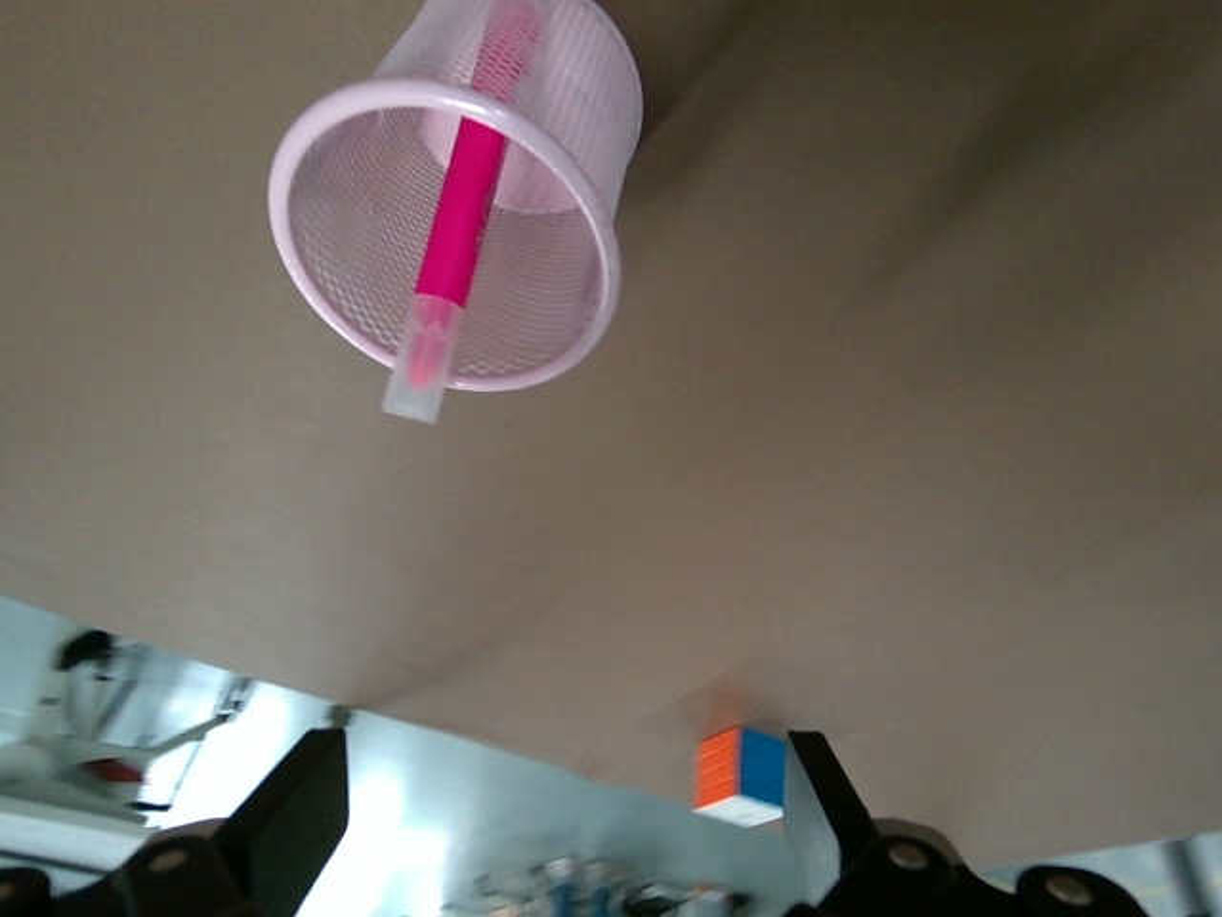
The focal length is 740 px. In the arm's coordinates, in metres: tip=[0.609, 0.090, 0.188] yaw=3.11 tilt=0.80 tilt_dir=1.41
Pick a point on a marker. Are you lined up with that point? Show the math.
Marker: at (466, 209)
Where the gripper would land, going straight down: (651, 250)
Error right in the picture ≈ -0.037 m
Error up in the picture ≈ 0.069 m
Picture right, in the arm's axes = (cos(yaw), sin(yaw)) = (cos(3.11), sin(3.11)) = (-1.000, 0.032)
Picture up, in the arm's axes = (-sin(yaw), cos(yaw)) = (-0.032, -1.000)
Move = error right × picture right + error up × picture up = -0.037 × (-1.000, 0.032) + 0.069 × (-0.032, -1.000) = (0.035, -0.070) m
New position = tip + move = (0.609, 0.090) + (0.035, -0.070) = (0.644, 0.020) m
Length of the move = √(0.035² + (-0.070)²) = 0.078 m
Lined up (within 0.02 m)? 0.078 ≥ 0.02, so no
